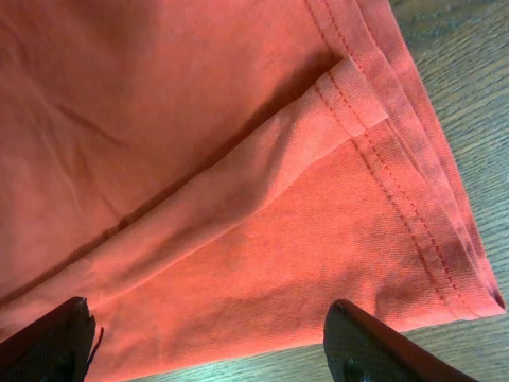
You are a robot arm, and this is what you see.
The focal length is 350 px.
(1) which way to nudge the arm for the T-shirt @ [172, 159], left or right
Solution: left
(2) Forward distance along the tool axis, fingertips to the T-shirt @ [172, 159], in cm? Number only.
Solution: 9.4
